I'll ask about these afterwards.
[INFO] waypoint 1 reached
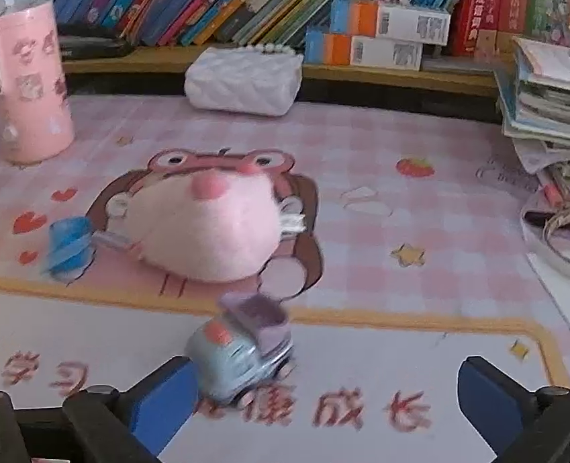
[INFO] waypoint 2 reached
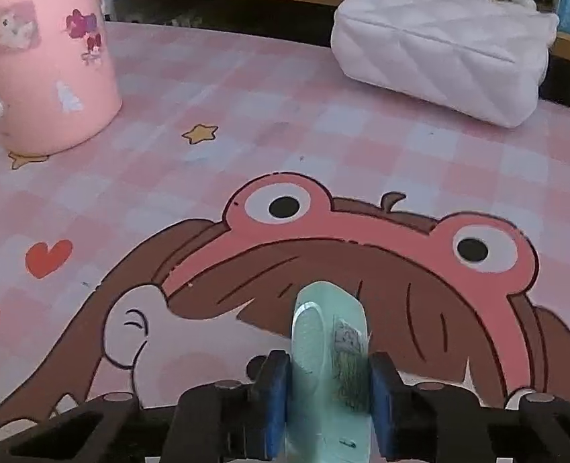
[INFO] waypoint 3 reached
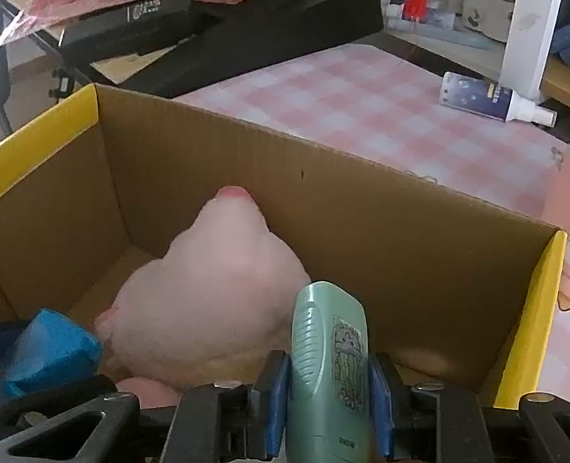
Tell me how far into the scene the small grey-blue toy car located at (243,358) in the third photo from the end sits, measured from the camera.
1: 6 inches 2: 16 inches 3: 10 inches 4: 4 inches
3
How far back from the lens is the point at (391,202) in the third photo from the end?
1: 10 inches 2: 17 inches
2
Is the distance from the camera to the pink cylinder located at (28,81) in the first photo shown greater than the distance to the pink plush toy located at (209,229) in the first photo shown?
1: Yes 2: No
1
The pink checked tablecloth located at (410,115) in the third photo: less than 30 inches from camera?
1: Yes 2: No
1
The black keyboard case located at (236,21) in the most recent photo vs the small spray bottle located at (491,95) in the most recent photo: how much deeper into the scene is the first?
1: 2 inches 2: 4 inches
2
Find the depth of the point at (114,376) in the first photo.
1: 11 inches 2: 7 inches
1
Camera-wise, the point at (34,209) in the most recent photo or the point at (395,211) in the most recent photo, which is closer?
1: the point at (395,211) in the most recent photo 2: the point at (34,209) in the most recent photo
1
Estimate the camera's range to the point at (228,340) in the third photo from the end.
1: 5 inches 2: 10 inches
2
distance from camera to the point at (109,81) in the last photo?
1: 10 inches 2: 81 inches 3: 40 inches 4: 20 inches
4
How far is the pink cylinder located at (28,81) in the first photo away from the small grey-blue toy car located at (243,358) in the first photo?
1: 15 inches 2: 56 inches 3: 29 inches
1
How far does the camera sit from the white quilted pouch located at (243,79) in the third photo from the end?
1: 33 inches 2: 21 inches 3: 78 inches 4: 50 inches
2
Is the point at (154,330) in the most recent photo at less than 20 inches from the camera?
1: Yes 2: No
1
